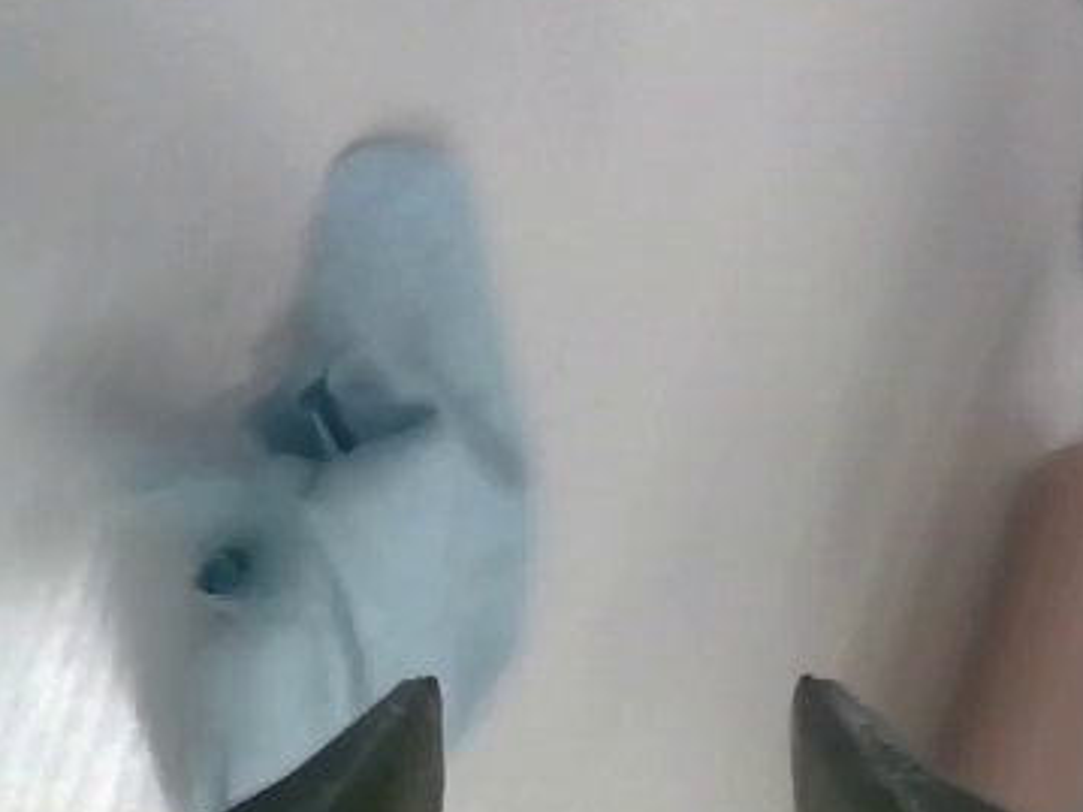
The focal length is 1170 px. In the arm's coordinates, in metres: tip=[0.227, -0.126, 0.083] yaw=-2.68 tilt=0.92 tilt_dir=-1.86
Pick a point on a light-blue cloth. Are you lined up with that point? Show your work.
Light-blue cloth: at (366, 541)
Where the gripper would land if lowered vertically: (337, 589)
Gap right in the picture ≈ 0.007 m
Gap up in the picture ≈ 0.007 m
Picture right, in the arm's axes = (cos(yaw), sin(yaw)) = (cos(-2.68), sin(-2.68)) = (-0.895, -0.445)
Picture up, in the arm's axes = (-sin(yaw), cos(yaw)) = (0.445, -0.895)
Move = gap right * picture right + gap up * picture up = 0.007 * (-0.895, -0.445) + 0.007 * (0.445, -0.895) = (-0.003, -0.009) m
Target = tip + move = (0.227, -0.126) + (-0.003, -0.009) = (0.224, -0.135) m
Distance to move = sqrt((-0.003)^2 + (-0.009)^2) = 0.009 m
Lined up (within 0.02 m)? 0.009 < 0.02, so yes
